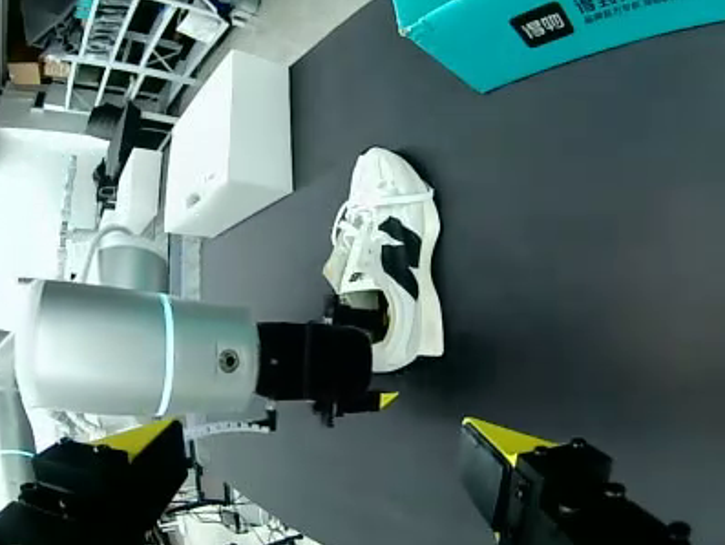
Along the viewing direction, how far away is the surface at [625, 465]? Around 282mm.
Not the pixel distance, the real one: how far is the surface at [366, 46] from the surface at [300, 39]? Roughly 2015mm in a straight line.
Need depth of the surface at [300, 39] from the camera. Around 2186mm.
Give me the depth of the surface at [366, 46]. Maybe 585mm.
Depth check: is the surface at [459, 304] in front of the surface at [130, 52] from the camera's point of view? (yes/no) Yes
